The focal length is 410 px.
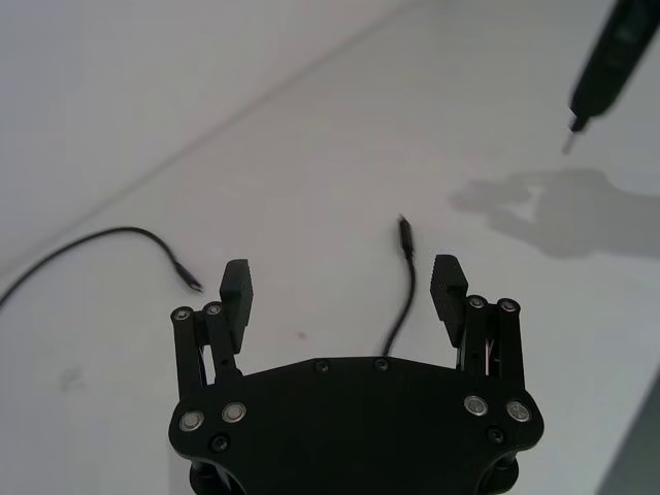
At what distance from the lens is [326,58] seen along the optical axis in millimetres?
658

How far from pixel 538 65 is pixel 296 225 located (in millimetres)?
362

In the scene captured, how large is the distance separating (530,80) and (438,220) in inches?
9.98

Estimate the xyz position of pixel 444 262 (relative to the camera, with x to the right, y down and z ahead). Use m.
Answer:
(0.048, 0.006, 0.169)

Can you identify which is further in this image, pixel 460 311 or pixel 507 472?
pixel 460 311

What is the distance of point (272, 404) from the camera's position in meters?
0.107

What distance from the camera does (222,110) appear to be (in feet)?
1.823

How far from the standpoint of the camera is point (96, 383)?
323 mm

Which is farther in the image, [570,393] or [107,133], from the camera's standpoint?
[107,133]

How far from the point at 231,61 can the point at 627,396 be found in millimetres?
546

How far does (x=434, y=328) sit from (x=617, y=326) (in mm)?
109

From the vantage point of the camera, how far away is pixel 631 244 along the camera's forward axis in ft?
0.921

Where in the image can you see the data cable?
(411, 288)

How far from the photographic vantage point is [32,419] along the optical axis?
1.021 feet

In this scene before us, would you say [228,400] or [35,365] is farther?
[35,365]

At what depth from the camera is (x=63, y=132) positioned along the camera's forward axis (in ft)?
1.356

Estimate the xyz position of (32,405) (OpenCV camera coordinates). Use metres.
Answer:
(-0.238, 0.126, 0.322)

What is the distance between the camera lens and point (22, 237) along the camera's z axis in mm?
417
